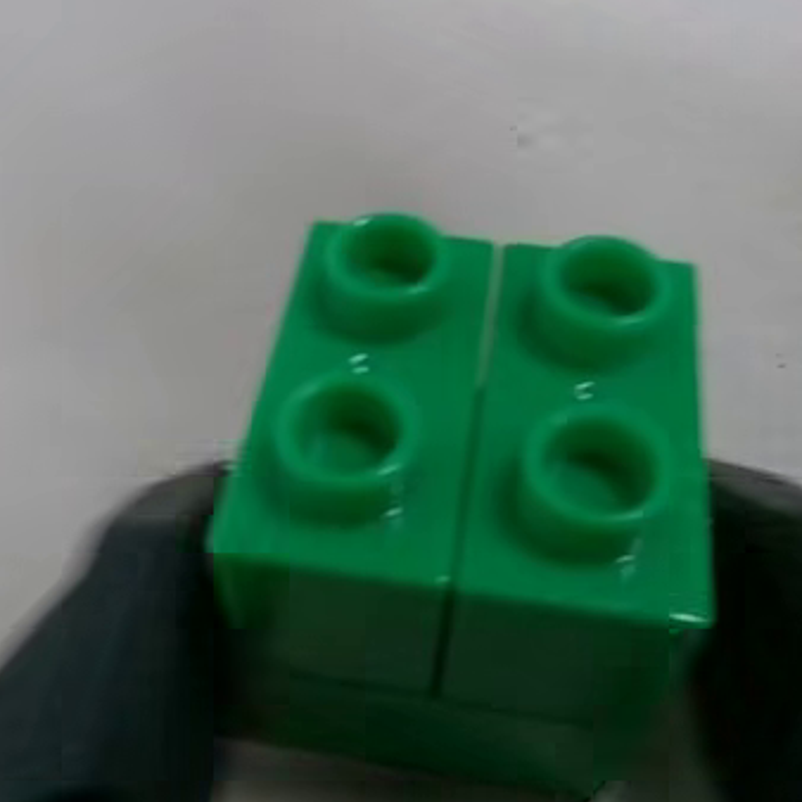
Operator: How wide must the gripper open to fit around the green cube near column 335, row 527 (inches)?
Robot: 0.7 in
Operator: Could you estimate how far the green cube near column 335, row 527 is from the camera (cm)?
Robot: 7.0 cm
